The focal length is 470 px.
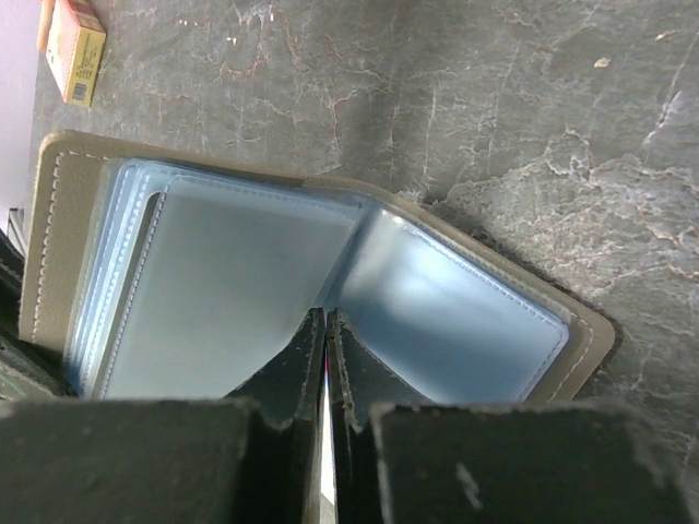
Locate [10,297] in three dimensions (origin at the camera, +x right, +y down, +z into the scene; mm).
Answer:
(-94, 10, 126)

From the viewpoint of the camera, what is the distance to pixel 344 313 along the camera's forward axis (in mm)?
146

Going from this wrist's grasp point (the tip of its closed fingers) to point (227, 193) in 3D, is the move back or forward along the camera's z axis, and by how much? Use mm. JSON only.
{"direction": "back", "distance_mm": 36}

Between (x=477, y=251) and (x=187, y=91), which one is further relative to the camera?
(x=187, y=91)

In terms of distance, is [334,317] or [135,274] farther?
[334,317]

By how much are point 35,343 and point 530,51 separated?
151 millimetres

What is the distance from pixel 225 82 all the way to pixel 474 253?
16.8 cm

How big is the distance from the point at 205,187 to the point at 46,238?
0.038 meters

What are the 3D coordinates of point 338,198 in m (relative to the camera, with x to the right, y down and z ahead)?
(-0.003, -0.017, 0.130)

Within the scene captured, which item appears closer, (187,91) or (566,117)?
(566,117)

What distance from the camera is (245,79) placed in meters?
0.223

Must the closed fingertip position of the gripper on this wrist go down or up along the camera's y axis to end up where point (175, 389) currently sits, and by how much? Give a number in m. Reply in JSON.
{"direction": "down", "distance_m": 0.019}

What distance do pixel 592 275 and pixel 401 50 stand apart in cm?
9.4

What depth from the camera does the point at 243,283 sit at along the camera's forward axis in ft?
0.414

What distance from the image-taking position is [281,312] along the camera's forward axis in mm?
137

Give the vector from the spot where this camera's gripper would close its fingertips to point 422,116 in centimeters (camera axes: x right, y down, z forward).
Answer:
(3.1, -6.4, 0.2)

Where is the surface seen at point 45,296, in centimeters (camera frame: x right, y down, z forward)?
(-7.4, 0.8, 11.2)

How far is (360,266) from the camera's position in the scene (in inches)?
5.61

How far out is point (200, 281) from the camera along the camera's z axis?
0.394 feet

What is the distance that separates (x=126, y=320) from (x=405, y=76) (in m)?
0.113

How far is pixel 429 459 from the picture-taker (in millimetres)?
32

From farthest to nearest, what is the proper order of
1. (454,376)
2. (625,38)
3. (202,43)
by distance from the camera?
(202,43), (454,376), (625,38)

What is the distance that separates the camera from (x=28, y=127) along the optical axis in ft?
2.044

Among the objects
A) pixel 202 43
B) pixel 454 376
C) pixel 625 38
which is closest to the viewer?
pixel 625 38

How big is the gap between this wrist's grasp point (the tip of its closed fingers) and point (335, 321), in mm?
22

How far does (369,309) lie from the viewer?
14.7cm

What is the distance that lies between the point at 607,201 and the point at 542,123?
0.087ft
